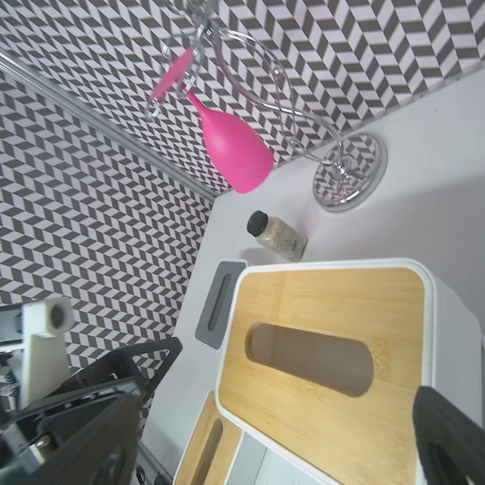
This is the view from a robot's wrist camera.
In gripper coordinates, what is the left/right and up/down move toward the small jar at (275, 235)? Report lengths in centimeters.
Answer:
right by 3.1, down by 10.2
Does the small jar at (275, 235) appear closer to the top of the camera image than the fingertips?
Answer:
yes
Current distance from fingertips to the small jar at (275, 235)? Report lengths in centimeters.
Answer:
39.1
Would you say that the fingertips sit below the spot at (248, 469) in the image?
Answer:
no
